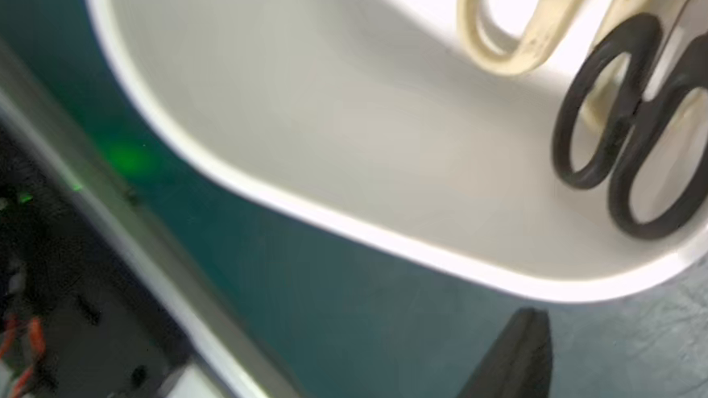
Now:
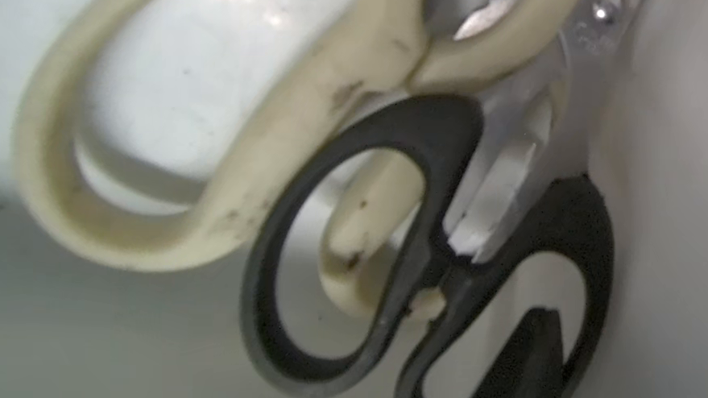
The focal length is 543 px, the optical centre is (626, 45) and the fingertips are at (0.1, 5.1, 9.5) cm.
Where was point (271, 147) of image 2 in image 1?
[549, 4]
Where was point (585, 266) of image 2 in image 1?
out of view
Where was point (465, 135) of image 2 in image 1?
[650, 32]
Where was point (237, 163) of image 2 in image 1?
[536, 15]
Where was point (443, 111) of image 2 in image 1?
[640, 23]
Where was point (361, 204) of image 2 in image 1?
[604, 69]
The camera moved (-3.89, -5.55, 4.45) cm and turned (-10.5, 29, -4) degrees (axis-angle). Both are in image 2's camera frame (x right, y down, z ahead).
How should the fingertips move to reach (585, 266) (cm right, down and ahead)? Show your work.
Same point in image 1: out of view, so can't triangulate
Estimated depth ≈ 9.5 cm
Right of the camera ≈ -0.7 cm
Down from the camera ≈ 3.6 cm
Offset = (right, down, depth) − fingertips = (-0.7, 3.6, 9.5) − (0.1, 5.1, 9.5) = (-0.8, -1.5, 0.0) cm
Is that point where the fingertips would close? maybe
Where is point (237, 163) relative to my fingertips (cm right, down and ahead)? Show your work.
Same point in image 1: (536, 15)
Lens distortion: small
Corrected for the turn = (536, 15) rotated by (10.5, -29, 4) degrees = (193, -131)
Disparity in y = -131 − 163 = -294 px
Pixels from centre = -131 − 45 = -176 px
Depth = (focal length × move down − pixels from centre × move ahead) / disparity = (543 × (-5.55) − (-176) × 4.45) / (-294) = (-3013.65 − (-783.2)) / (-294) = -2230.45 / (-294) = 7.6 cm
Right of the camera ≈ -5.5 cm
Down from the camera ≈ 1.5 cm
Offset = (right, down, depth) − fingertips = (-5.5, 1.5, 7.6) − (0.1, 5.1, 9.5) = (-5.6, -3.6, -1.9) cm
Is that point where the fingertips would close? no
